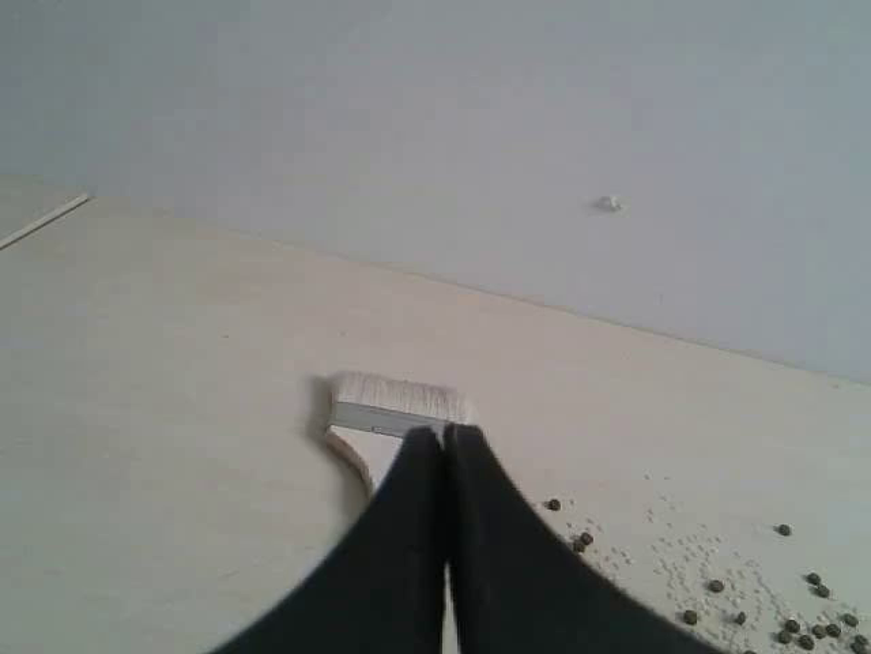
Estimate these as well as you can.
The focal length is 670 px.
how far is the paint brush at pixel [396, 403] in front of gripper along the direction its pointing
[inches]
13.5 inches

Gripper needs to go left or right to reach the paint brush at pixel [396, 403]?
left

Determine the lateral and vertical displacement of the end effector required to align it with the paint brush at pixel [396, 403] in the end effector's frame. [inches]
left: 1.1 inches, down: 7.1 inches

